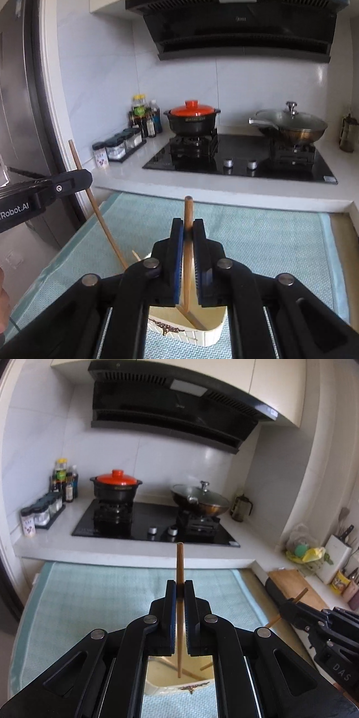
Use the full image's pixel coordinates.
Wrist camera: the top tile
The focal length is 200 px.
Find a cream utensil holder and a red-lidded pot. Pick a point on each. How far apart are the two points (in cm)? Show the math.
Cream utensil holder: at (215, 334), depth ~ 22.3 cm
Red-lidded pot: at (193, 118), depth ~ 78.7 cm
Gap across the image ~ 45.8 cm
Depth gap = 78.7 - 22.3 = 56.4 cm
Distance = sqrt(gap across the image**2 + depth gap**2) = sqrt(45.8**2 + 56.4**2) = 72.7 cm
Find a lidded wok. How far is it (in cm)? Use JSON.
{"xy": [293, 128], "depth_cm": 61.6}
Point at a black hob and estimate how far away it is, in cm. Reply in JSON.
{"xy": [241, 157], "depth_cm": 79.9}
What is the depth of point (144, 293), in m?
0.063
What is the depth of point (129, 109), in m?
1.078
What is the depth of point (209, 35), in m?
0.768
